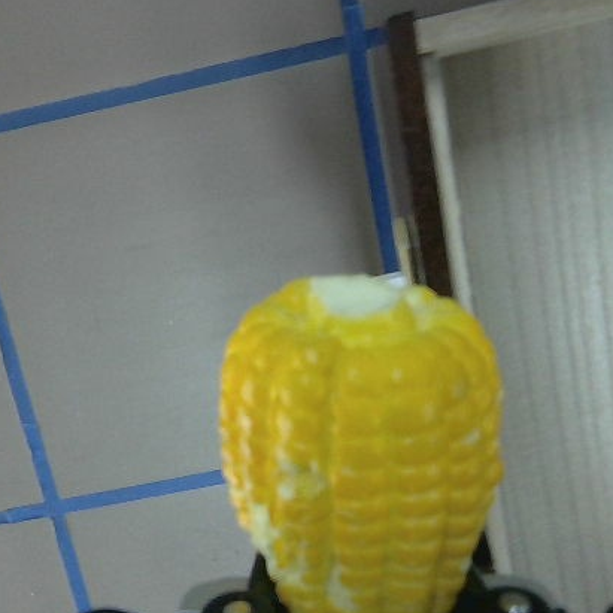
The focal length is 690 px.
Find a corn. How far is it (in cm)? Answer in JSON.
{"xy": [361, 379], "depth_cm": 10.6}
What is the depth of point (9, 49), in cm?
39.3
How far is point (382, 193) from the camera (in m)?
0.404
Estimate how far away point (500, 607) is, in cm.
11.1
